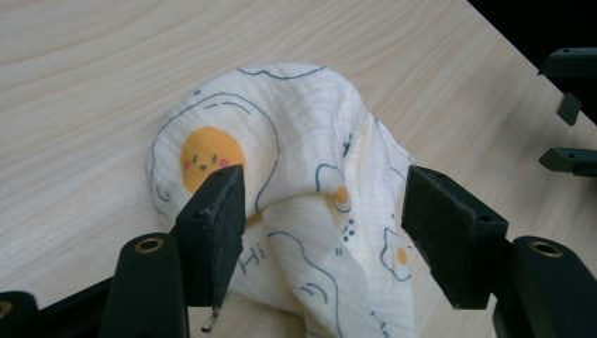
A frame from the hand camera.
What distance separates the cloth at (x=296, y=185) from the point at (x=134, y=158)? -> 0.092 metres
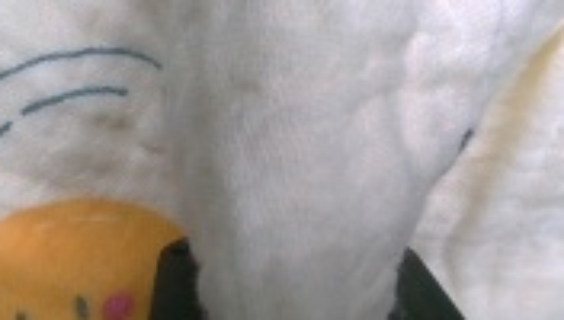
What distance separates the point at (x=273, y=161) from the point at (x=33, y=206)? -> 0.044 metres
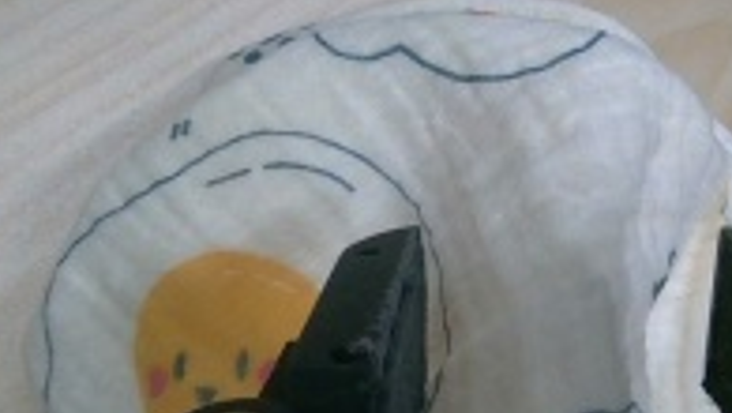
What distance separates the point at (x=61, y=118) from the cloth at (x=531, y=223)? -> 0.092 metres
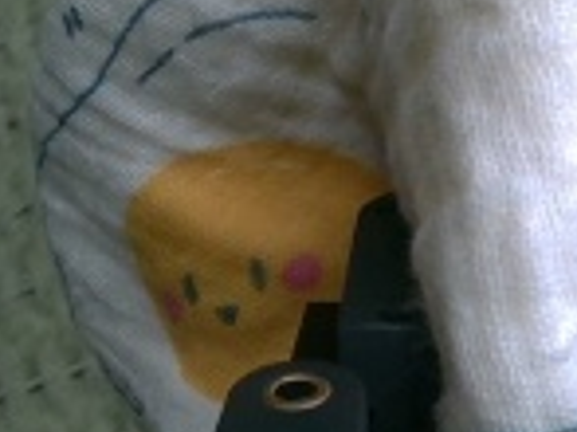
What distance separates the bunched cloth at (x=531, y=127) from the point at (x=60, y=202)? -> 0.083 metres
